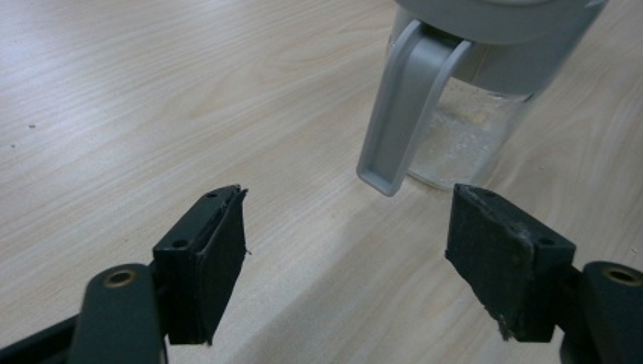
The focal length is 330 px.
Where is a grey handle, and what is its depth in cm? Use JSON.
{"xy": [425, 56], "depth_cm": 11.5}
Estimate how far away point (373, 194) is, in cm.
18.3
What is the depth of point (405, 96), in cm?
12.4
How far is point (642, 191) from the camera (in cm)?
19.8
